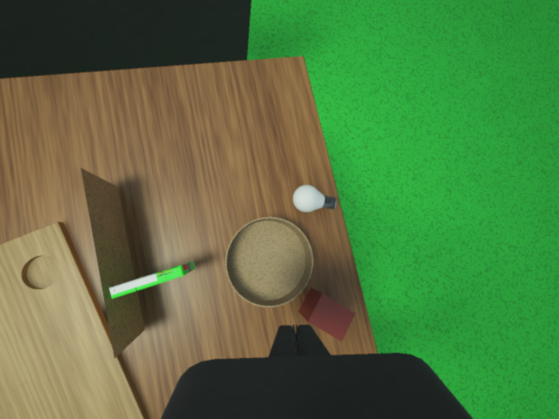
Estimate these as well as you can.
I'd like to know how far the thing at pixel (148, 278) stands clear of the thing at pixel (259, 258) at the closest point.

3.0 cm

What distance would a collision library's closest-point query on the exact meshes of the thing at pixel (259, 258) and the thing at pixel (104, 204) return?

8.4 cm

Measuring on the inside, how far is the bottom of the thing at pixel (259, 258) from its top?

2.1 cm

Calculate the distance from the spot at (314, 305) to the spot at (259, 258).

7.0 cm

